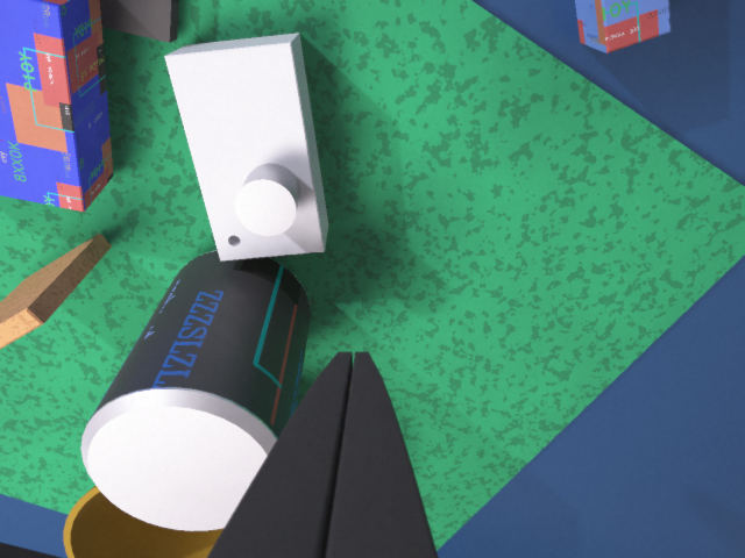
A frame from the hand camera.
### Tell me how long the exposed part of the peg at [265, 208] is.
About 2 centimetres.

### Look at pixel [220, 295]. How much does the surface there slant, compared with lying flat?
About 90 degrees.

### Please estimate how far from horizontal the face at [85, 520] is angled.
About 69 degrees.

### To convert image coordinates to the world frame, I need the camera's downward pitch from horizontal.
About 59 degrees.

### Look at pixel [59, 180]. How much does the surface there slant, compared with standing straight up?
About 81 degrees.

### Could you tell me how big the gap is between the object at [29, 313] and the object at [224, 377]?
About 3 centimetres.

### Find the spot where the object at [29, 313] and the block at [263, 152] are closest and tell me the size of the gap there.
About 6 centimetres.

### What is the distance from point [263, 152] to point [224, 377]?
About 9 centimetres.

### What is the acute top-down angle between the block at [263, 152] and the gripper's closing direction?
About 85 degrees.

